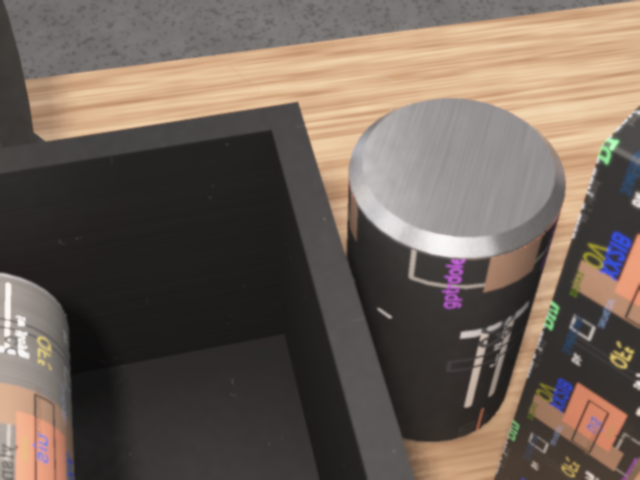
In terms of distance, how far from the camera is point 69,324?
35.0 centimetres

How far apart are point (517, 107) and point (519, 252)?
221 millimetres

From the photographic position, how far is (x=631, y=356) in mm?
246

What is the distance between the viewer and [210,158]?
30.0 centimetres

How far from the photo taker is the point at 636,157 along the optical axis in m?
0.205

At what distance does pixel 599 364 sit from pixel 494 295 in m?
0.039

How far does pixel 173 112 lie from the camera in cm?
47.5

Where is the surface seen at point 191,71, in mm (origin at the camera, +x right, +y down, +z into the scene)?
(-68, -89, 495)

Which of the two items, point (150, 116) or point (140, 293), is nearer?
point (140, 293)

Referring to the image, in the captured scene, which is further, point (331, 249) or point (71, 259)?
point (71, 259)

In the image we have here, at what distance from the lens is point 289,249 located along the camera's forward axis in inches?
12.10

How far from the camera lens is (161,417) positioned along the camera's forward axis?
36.4 centimetres

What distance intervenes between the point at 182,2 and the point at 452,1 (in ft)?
1.745

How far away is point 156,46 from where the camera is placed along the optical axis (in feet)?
5.806

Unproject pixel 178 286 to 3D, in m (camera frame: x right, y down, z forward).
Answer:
(-0.052, 0.017, 0.347)

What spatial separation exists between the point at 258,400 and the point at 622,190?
0.641 ft

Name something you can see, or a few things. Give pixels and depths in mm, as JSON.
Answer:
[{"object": "can", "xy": [450, 254], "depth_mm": 267}]

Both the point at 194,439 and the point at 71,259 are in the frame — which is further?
the point at 194,439
